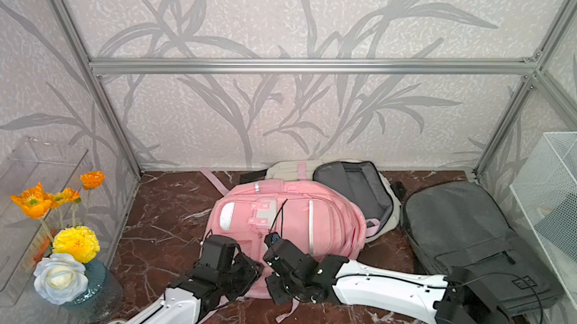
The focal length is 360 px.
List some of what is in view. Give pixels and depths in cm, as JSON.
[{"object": "small orange artificial flower", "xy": [90, 180], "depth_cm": 75.0}, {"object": "yellow artificial flower", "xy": [81, 242], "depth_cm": 68.1}, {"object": "white artificial rose", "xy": [70, 281], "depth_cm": 61.3}, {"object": "teal glass vase", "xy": [95, 306], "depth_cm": 88.6}]
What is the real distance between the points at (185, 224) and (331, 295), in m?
0.624
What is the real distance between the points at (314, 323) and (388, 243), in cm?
32.7
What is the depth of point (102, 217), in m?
1.072
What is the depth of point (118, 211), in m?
1.166
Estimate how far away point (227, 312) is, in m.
0.914
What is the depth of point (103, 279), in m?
0.859
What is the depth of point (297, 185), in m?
1.107
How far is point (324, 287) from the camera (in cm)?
61.1
